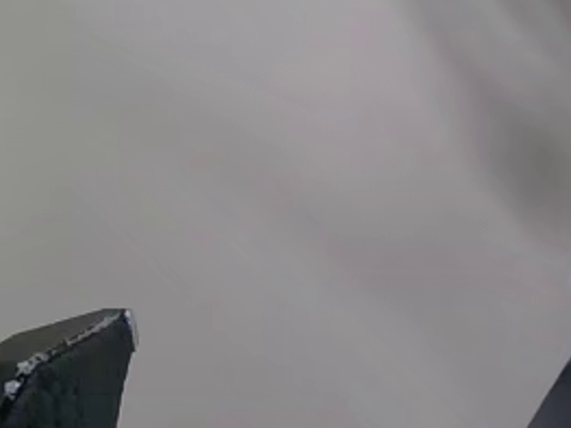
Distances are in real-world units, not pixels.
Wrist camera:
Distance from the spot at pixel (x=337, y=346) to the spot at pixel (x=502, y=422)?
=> 3.3 centimeters
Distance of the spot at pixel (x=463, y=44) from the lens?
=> 17.1 centimeters
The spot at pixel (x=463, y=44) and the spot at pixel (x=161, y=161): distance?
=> 7.6 centimeters
